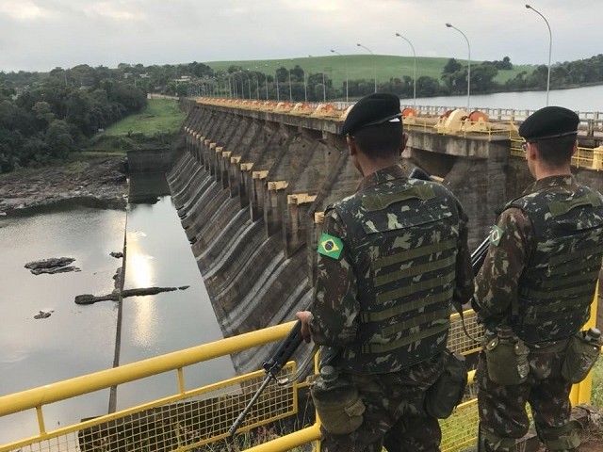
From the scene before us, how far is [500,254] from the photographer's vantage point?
2980 mm

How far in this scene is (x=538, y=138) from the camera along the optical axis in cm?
306

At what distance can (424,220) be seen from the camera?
2.51m

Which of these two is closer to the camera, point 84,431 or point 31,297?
point 84,431

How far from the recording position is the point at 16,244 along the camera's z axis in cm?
4169

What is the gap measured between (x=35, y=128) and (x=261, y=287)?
70422 mm

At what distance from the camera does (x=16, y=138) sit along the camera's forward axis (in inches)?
2872

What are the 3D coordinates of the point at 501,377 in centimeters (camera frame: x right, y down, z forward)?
(118, 89, 307)

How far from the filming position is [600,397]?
510cm

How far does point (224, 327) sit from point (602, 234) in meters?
21.4

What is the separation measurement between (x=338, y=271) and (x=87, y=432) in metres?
2.11

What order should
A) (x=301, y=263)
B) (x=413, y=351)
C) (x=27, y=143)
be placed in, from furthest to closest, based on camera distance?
(x=27, y=143), (x=301, y=263), (x=413, y=351)

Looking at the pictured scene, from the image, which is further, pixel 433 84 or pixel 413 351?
pixel 433 84

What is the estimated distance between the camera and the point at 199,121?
65.5 meters

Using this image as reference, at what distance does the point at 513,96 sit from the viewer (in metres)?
70.4

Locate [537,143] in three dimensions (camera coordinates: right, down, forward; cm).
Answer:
(140, -49, 309)

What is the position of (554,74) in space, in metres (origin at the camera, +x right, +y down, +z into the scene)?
(31.51, -18.84, 65.00)

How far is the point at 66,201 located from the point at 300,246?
1698 inches

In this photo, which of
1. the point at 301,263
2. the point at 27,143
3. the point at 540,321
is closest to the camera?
the point at 540,321

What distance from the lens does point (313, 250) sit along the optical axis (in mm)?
17953

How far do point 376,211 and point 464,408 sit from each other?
8.13 ft

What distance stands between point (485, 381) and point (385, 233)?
1467 mm
